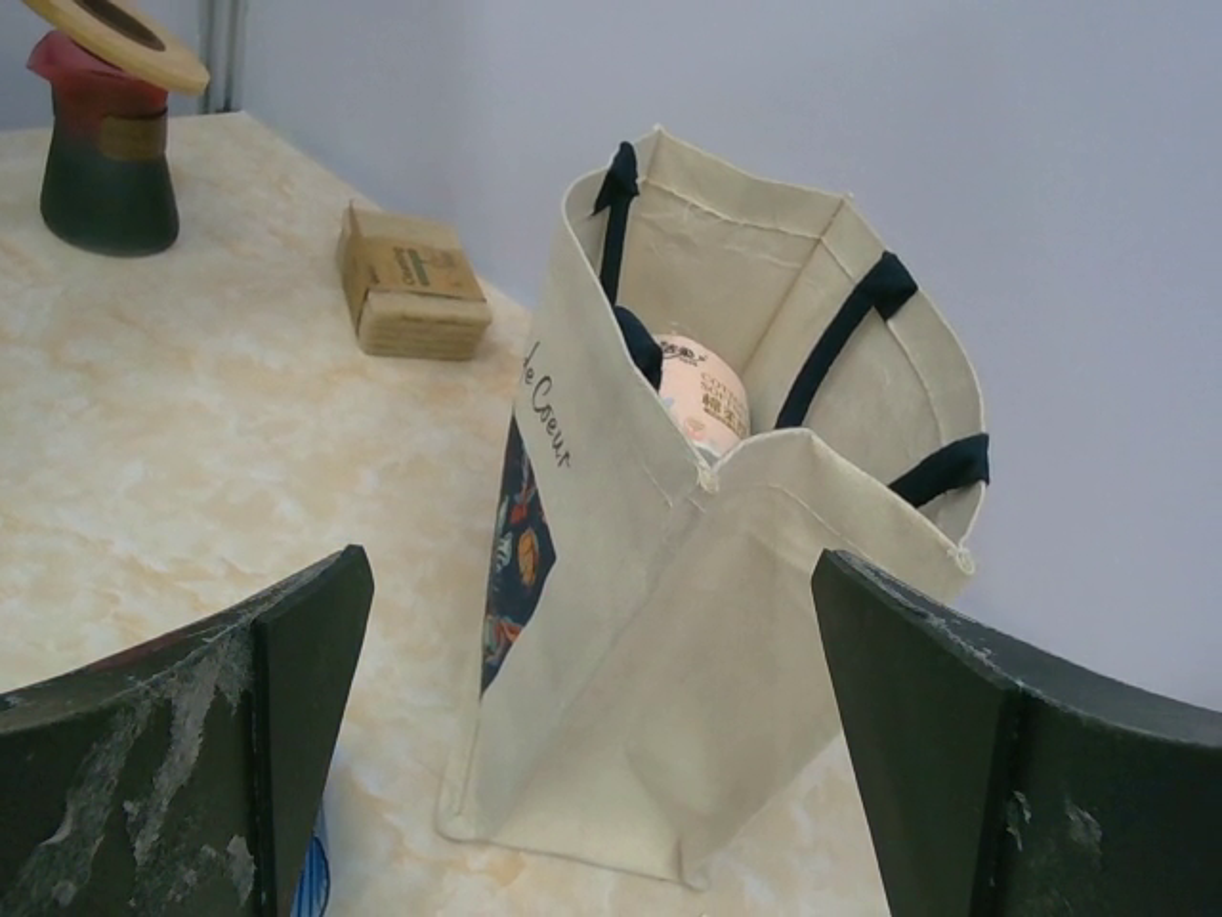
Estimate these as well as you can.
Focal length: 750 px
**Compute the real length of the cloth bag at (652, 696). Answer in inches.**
15.9 inches or so.

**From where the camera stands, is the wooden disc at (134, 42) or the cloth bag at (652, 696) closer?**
The cloth bag is the nearer one.

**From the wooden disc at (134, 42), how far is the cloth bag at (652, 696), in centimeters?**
It comes to 50.7 centimeters.

